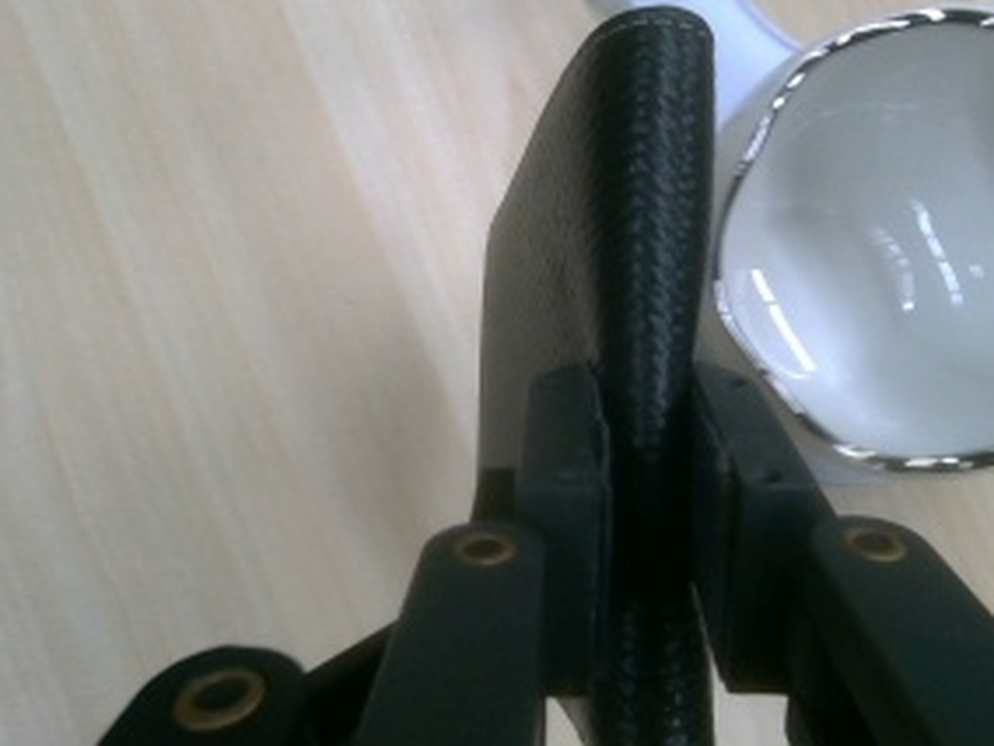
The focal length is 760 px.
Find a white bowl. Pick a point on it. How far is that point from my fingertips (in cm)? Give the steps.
Where the fingertips would meet: pixel (625, 419), depth ≈ 11.2 cm
White bowl: pixel (946, 253), depth ≈ 26.8 cm
Forward = object depth - fingertip depth = 26.8 - 11.2 = 15.6 cm
Right of the fingertips ≈ 12.6 cm
Down from the fingertips ≈ -4.9 cm
Distance = √(forward² + right² + down²) = √(15.6² + 12.6² + (-4.9)²) = 20.6 cm
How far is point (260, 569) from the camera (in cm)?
23.9
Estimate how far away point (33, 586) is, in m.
0.22
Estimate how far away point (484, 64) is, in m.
0.28
